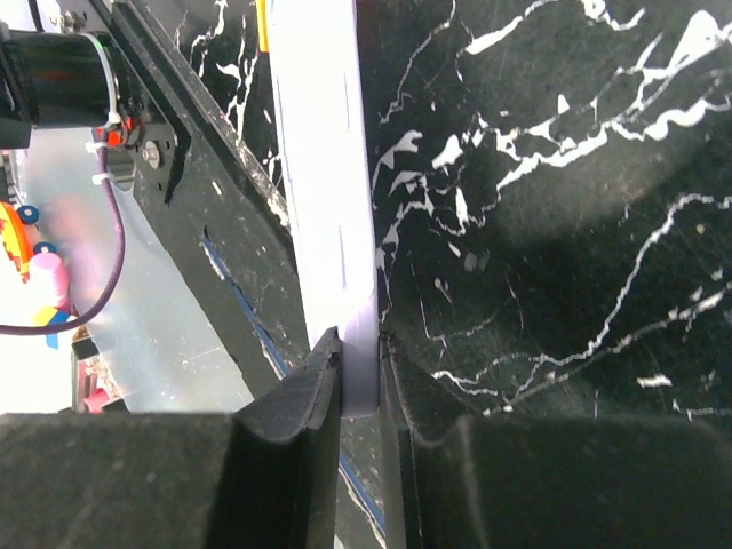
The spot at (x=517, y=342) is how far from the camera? I'd say 0.16 metres.
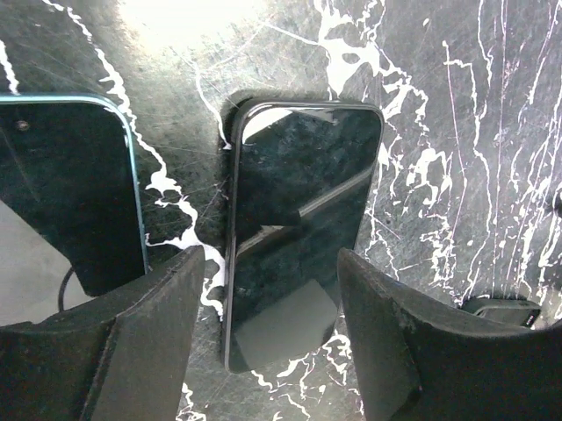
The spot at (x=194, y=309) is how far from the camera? I'd say 0.14 metres.
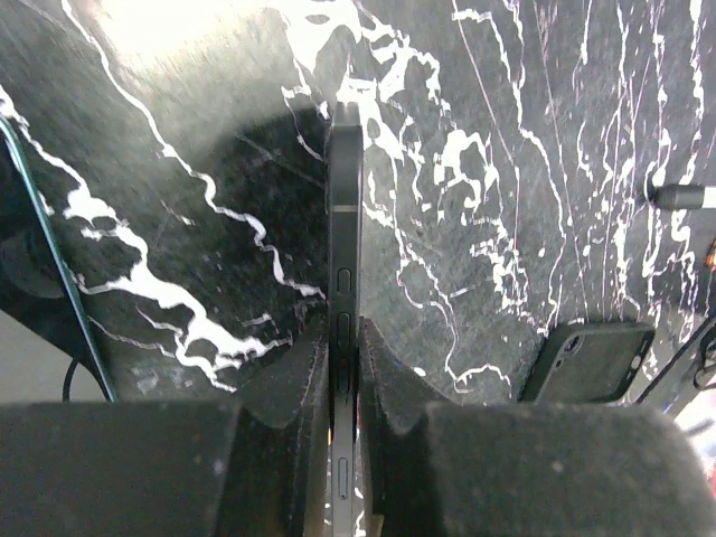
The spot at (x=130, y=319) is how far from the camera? I'd say 0.15 metres.
